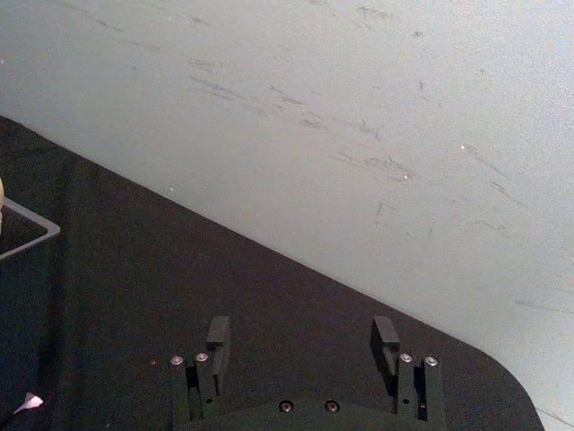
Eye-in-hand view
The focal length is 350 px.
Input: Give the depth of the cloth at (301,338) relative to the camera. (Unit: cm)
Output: 33.9 cm
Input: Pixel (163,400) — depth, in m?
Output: 0.244 m
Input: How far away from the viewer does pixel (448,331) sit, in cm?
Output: 43.3 cm
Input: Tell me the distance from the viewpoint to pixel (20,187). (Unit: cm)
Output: 37.9 cm
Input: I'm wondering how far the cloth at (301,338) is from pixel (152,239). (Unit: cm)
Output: 19.0 cm
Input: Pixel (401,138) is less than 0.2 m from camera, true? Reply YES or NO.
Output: NO
